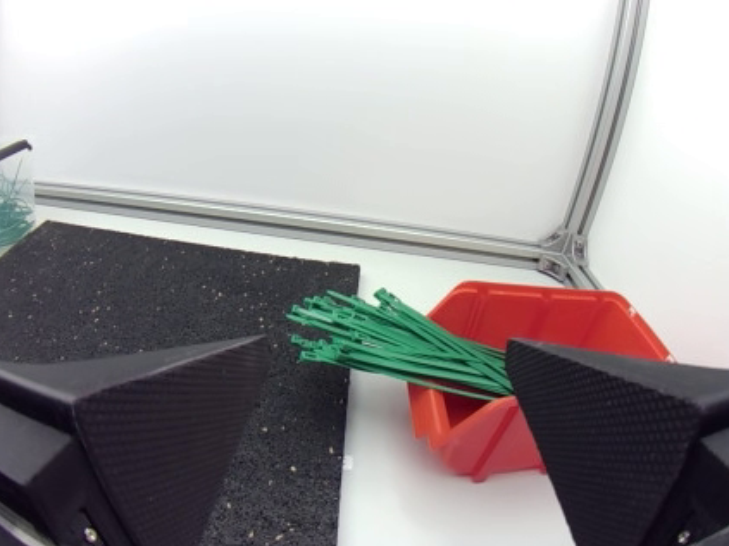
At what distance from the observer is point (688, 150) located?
35.2 centimetres

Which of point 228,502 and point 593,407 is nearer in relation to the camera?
point 593,407

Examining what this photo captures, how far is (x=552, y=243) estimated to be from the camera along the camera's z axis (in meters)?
0.64

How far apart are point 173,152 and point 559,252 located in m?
0.71

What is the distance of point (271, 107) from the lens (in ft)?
1.88

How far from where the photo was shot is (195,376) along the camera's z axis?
0.230 ft

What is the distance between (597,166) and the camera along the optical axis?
54.5cm

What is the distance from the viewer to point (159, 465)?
5.7 cm

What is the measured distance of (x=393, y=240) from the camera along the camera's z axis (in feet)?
2.12

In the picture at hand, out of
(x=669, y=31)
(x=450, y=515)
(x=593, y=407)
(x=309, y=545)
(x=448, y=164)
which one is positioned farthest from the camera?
(x=448, y=164)

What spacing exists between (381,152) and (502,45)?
26.2cm

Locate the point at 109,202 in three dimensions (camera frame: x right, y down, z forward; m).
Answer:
(-0.490, -0.124, 0.626)

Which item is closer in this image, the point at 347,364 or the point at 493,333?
the point at 347,364

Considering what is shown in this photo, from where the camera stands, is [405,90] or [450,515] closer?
[450,515]

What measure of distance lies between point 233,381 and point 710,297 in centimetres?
47.5

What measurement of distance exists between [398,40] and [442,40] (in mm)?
66

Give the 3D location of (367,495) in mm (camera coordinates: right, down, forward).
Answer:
(0, 184, 287)

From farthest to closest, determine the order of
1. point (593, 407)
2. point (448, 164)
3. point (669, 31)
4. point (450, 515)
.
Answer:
point (448, 164)
point (669, 31)
point (450, 515)
point (593, 407)

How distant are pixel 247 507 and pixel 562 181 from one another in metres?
0.66

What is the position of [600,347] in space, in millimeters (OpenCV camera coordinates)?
(249, 83, 358)

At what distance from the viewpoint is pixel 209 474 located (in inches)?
2.91

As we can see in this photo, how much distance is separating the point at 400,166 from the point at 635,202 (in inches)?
14.92

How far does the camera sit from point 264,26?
1.649 feet
